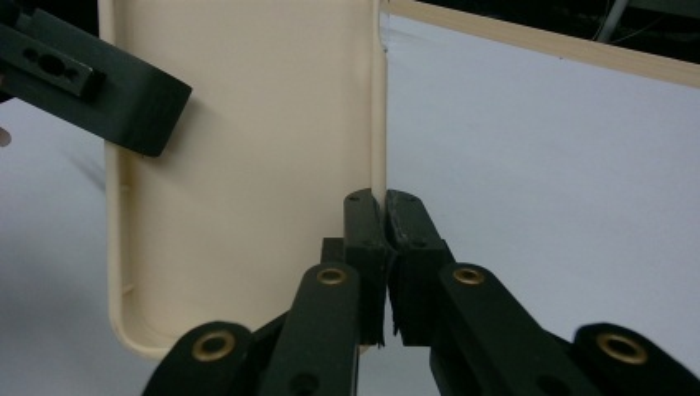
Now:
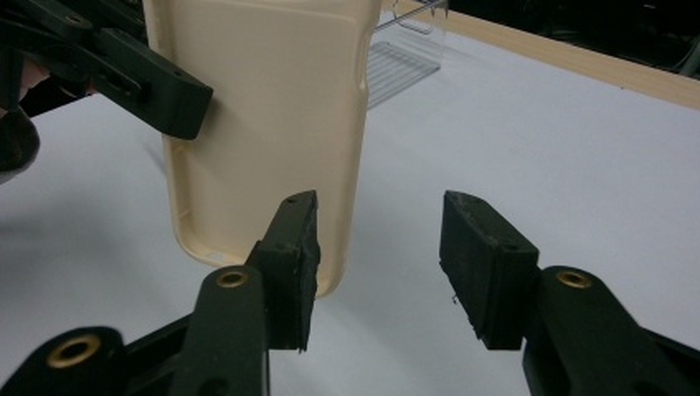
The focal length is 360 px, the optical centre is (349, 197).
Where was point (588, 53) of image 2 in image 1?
[524, 28]
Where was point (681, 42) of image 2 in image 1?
[590, 20]
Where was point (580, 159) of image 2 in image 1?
[535, 127]
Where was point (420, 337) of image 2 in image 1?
hidden
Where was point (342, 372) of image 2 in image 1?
hidden
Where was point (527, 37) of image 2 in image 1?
[466, 16]
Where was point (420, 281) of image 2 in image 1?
hidden
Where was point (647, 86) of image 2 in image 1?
[581, 56]
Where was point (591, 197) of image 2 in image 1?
[552, 163]
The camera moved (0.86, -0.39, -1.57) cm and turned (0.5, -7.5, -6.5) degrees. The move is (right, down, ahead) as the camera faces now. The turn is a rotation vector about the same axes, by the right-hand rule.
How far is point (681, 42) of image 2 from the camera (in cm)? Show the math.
Match in image 1: (590, 20)
Lens distortion: small
Corrected for the turn = (590, 20) rotated by (-0.5, 7.5, 6.5) degrees = (685, 39)
Shift in x = 685 - 681 = 4 px, too small to triangulate
Estimated depth ≈ 143.1 cm
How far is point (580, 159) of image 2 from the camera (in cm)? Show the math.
Match in image 1: (535, 127)
Lens distortion: small
Corrected for the turn = (535, 127) rotated by (-0.5, 7.5, 6.5) degrees = (606, 151)
Shift in x = 606 - 580 = 26 px
Pixels from centre = 606 - 349 = 257 px
Depth = (focal length * move right - pixels from centre * move ahead) / shift = (360 * 0.86 - 257 * (-1.57)) / 26 = (309.6 - (-403.49)) / 26 = 713.09 / 26 = 27.4 cm
